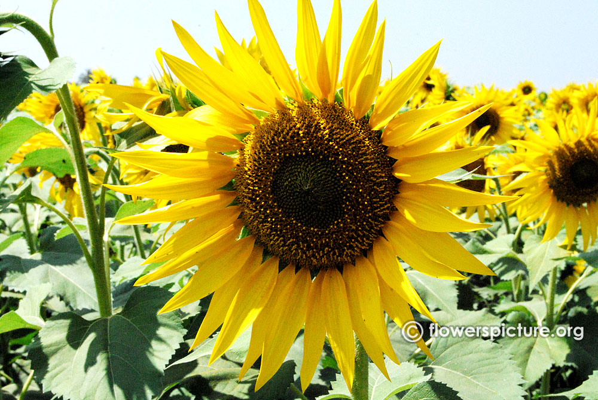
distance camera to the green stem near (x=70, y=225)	58.1 cm
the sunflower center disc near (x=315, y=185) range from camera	46.1 cm
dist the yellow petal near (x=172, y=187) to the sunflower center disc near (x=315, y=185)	10.6 cm
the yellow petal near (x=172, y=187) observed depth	45.9 cm
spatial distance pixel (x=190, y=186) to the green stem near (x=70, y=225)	17.8 cm
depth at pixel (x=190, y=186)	46.8 cm
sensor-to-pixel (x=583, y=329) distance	78.2 cm
